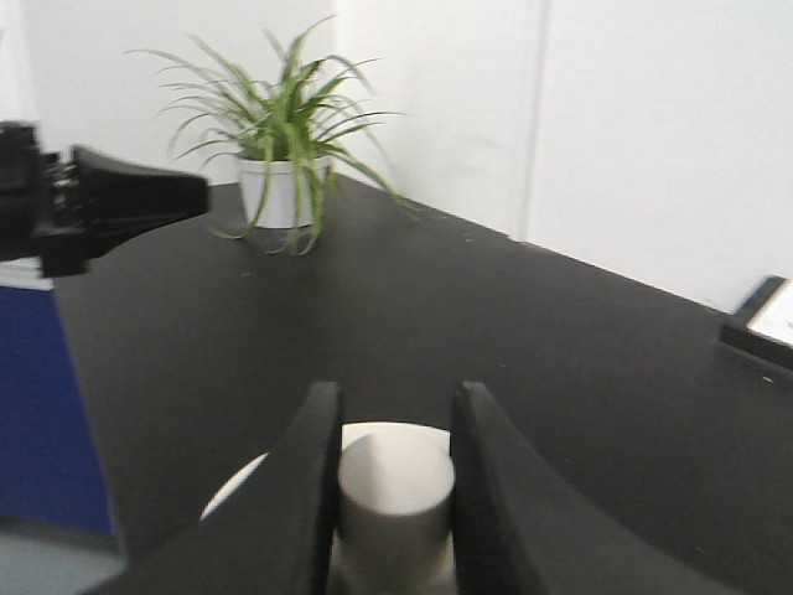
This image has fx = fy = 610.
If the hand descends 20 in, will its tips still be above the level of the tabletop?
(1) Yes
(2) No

2

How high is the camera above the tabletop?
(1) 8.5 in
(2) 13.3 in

2

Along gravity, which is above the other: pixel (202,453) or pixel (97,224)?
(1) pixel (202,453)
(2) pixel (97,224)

2

